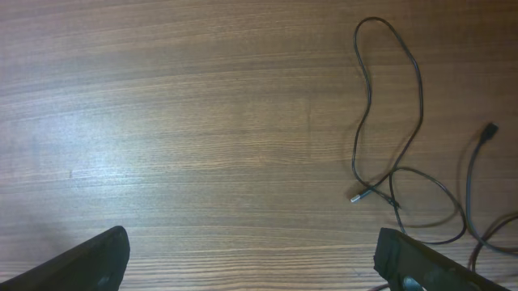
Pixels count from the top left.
end effector approach offset of the black plug at pixel <488, 132>: 28.1 cm.
distance from camera to the silver plug at pixel <358, 197>: 37.6 cm.
